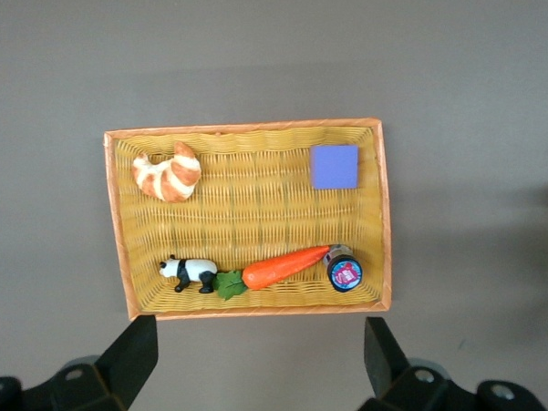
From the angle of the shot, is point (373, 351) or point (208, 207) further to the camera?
point (208, 207)

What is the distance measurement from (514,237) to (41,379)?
2.738 feet

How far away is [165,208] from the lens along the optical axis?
567 millimetres

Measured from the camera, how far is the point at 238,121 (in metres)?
0.558

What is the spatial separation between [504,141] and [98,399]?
63.8 centimetres

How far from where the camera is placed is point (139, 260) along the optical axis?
0.550 meters

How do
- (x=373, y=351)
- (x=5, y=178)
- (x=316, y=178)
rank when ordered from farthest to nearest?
(x=5, y=178) > (x=316, y=178) > (x=373, y=351)

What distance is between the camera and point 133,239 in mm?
541

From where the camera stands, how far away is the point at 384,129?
1.815 feet

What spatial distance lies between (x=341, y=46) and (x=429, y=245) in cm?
34.9

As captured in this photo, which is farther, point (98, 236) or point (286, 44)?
point (98, 236)

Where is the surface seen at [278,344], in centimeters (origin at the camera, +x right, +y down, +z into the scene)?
(0.8, 23.6, 59.7)

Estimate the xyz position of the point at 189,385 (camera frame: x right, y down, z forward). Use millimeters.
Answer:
(-146, 309, 609)

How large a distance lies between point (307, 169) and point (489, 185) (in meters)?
0.296

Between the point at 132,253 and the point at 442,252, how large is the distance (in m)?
0.493

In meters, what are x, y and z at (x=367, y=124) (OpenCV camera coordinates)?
(0.133, -0.115, 0.496)

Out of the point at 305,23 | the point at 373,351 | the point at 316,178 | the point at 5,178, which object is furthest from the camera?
the point at 5,178

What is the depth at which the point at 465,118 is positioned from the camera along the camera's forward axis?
1.799ft

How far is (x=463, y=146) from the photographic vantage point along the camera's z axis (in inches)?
21.78

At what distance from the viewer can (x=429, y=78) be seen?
1.781 feet

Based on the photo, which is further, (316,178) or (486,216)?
(486,216)

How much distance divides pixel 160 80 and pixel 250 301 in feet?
1.213

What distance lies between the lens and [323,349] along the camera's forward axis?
1.957ft
